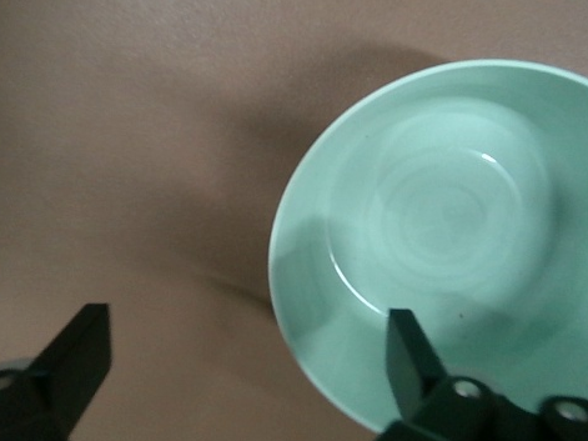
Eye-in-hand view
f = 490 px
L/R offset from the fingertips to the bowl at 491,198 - right: 8.7 centimeters
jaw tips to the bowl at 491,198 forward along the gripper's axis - 1.5 centimeters
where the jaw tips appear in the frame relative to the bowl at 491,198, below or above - below
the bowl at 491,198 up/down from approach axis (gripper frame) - up: 4.5 centimeters
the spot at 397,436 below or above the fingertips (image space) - below
